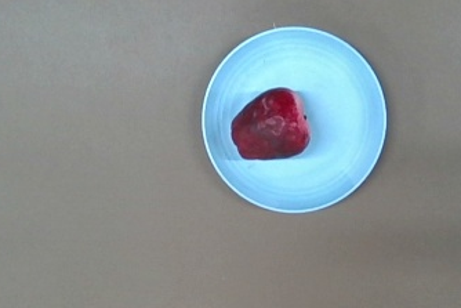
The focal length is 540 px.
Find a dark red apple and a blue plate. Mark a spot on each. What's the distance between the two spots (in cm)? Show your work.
Dark red apple: pixel (269, 129), depth ≈ 53.5 cm
Blue plate: pixel (307, 60), depth ≈ 58.3 cm
Difference across the image ≈ 9.1 cm
Depth difference = 58.3 - 53.5 = 4.8 cm
Distance = sqrt(difference across the image^2 + depth difference^2) = sqrt(9.1^2 + 4.8^2) = 10.3 cm
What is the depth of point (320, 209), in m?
0.619
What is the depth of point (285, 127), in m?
0.531
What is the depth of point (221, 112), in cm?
59.5
